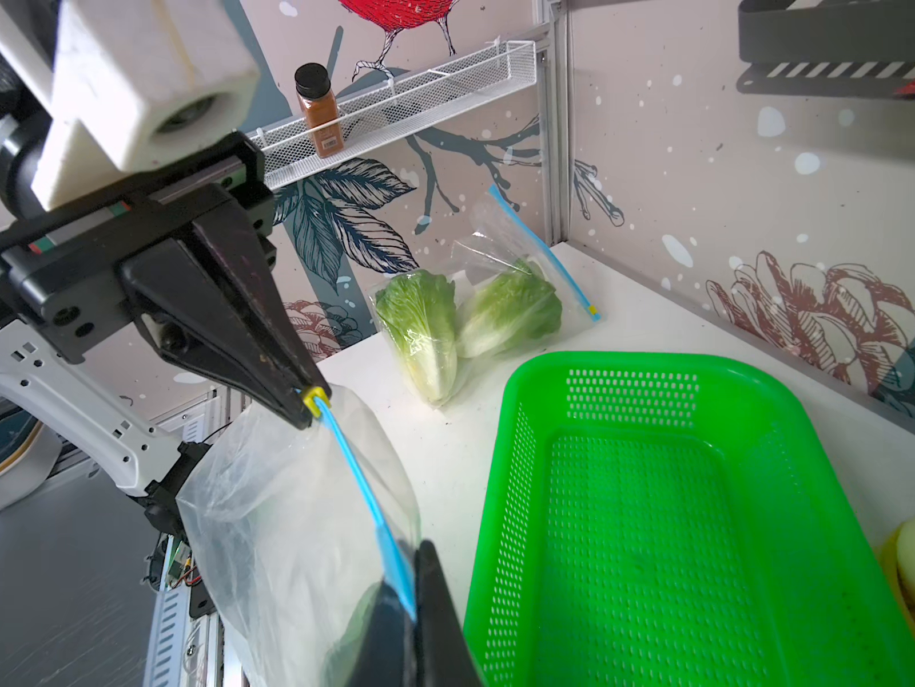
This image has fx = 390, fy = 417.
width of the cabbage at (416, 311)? 10.2 centimetres
